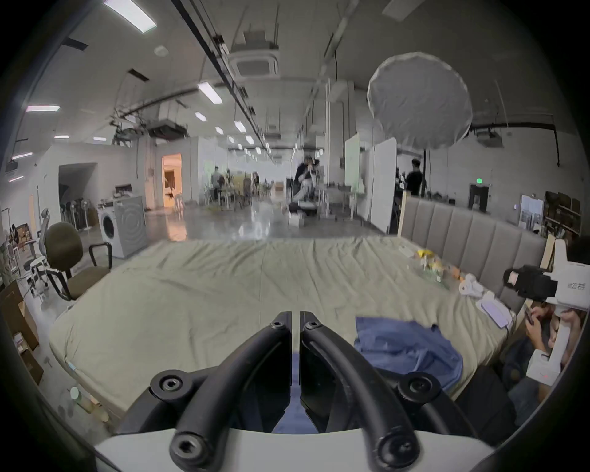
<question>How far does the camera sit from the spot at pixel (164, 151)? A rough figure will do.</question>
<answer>About 18ft.</answer>
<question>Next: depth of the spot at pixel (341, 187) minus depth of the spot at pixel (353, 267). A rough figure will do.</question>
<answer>It's 10ft deeper.</answer>
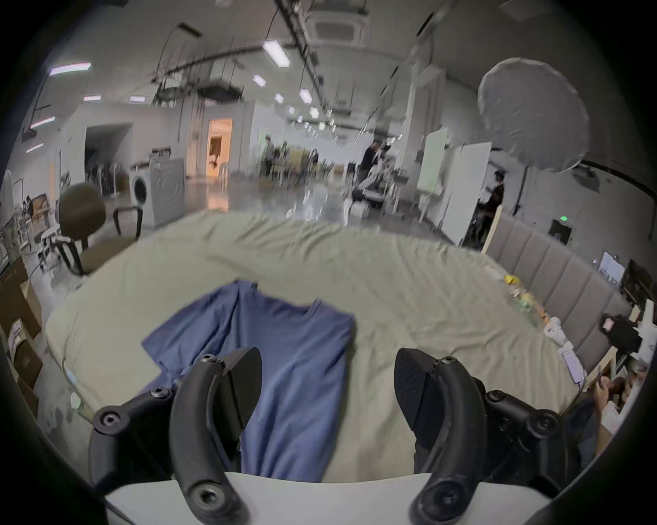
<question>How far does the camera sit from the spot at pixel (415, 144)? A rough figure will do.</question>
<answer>About 15ft.</answer>
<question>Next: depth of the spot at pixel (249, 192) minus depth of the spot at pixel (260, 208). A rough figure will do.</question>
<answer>It's 3ft deeper.</answer>
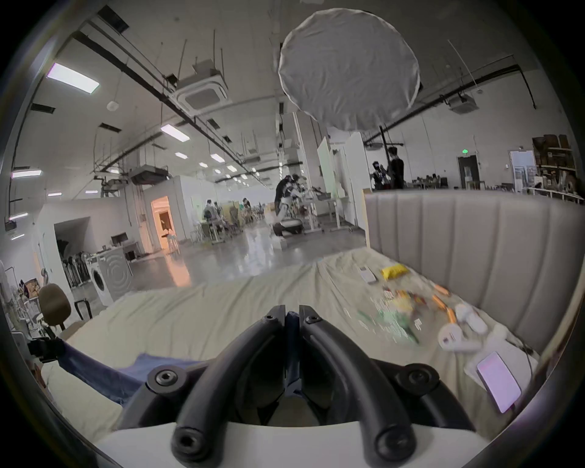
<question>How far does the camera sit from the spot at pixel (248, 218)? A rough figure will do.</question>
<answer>About 22ft.</answer>
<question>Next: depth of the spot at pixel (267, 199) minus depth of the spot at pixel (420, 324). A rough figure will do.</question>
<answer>It's 22ft deeper.</answer>
